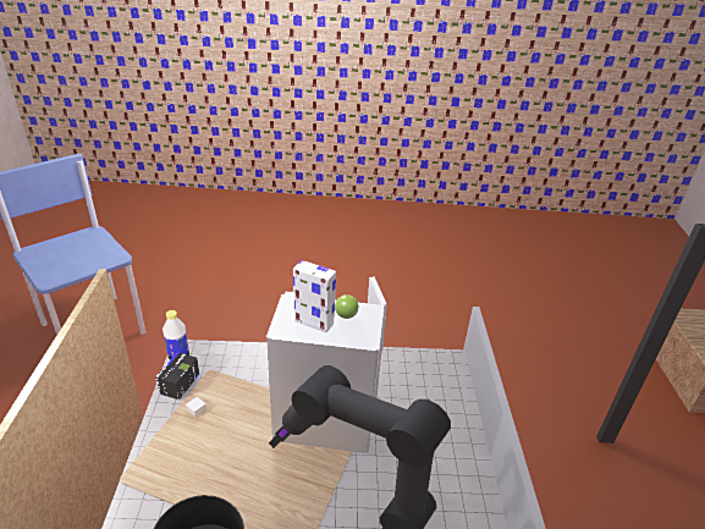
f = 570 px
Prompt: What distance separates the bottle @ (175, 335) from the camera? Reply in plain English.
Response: The bottle @ (175, 335) sits 1.69 m from the camera.

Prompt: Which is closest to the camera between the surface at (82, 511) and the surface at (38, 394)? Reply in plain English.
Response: Comparing the surface at (82, 511) with the surface at (38, 394), the nearer to the camera is the surface at (38, 394).

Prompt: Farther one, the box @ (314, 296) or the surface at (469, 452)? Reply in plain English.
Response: When the box @ (314, 296) and the surface at (469, 452) are compared by camera distance, the farther is the surface at (469, 452).

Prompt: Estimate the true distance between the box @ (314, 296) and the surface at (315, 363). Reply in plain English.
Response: The segment joining the box @ (314, 296) and the surface at (315, 363) has a length of 0.17 m.

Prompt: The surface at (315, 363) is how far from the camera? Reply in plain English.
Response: From where the picture was taken, the surface at (315, 363) is about 1.35 m away.

